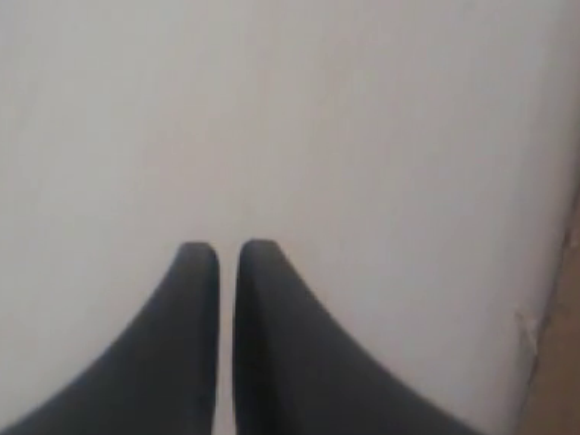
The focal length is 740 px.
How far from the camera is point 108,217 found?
0.877 ft

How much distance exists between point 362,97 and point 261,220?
0.184ft

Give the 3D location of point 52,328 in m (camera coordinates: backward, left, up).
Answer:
(-0.269, 0.085, -0.040)

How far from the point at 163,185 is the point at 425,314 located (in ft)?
0.33

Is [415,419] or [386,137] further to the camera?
[386,137]

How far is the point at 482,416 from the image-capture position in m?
0.26

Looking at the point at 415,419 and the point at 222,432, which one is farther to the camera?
the point at 222,432

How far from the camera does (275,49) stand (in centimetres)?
26.5

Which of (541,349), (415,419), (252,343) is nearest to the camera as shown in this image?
(415,419)

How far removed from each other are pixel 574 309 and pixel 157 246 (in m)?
0.14

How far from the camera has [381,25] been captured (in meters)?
0.26

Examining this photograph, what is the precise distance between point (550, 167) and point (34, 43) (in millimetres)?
190

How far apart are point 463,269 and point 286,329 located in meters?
0.18

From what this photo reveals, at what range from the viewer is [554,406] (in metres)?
0.26

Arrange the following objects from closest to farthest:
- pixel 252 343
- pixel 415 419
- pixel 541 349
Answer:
pixel 415 419 < pixel 252 343 < pixel 541 349

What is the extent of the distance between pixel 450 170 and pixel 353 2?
0.07 m

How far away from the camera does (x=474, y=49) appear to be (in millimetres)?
262

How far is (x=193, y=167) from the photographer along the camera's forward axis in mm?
266

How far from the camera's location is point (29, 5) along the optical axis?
0.27m

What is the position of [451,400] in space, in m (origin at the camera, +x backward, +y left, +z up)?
(-0.265, -0.053, -0.060)

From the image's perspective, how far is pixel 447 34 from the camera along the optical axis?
262 mm

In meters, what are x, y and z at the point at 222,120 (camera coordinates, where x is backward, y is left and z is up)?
(-0.265, 0.024, 0.035)
